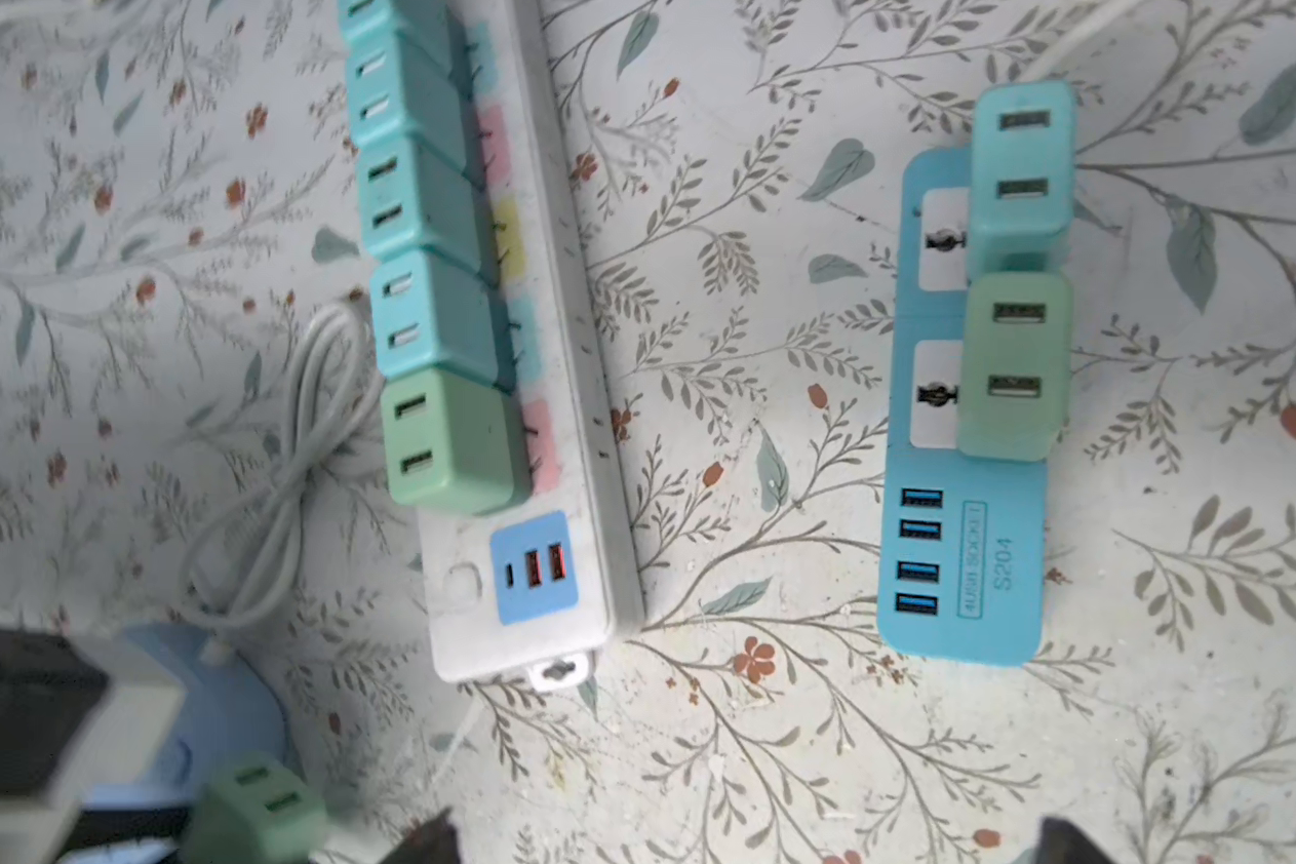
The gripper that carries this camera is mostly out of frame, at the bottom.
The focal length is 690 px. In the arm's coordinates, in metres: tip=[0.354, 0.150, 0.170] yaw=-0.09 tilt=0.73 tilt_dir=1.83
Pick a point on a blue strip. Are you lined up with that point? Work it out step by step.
Blue strip: at (969, 567)
Spot straight below the gripper: (874, 708)
Error right in the image ≈ 0.034 m
Error up in the image ≈ 0.044 m
Image right, in the arm's axes = (cos(yaw), sin(yaw)) = (cos(-0.09), sin(-0.09)) = (0.996, -0.090)
Image up, in the arm's axes = (-sin(yaw), cos(yaw)) = (0.090, 0.996)
Move = error right × image right + error up × image up = 0.034 × (0.996, -0.090) + 0.044 × (0.090, 0.996) = (0.038, 0.041) m
Goal = tip + move = (0.354, 0.150) + (0.038, 0.041) = (0.392, 0.191) m
Distance to move = √(0.038² + 0.041²) = 0.056 m
Lined up (within 0.02 m)? 0.056 ≥ 0.02, so no
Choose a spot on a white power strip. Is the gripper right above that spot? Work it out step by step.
White power strip: at (464, 631)
Spot straight below the gripper: (874, 708)
Error right in the image ≈ -0.149 m
Error up in the image ≈ 0.027 m
Image right, in the arm's axes = (cos(yaw), sin(yaw)) = (cos(-0.09), sin(-0.09)) = (0.996, -0.090)
Image up, in the arm's axes = (-sin(yaw), cos(yaw)) = (0.090, 0.996)
Move = error right × image right + error up × image up = -0.149 × (0.996, -0.090) + 0.027 × (0.090, 0.996) = (-0.146, 0.040) m
Goal = tip + move = (0.354, 0.150) + (-0.146, 0.040) = (0.208, 0.190) m
Distance to move = √((-0.146)² + 0.040²) = 0.151 m
Lined up (within 0.02 m)? 0.151 ≥ 0.02, so no
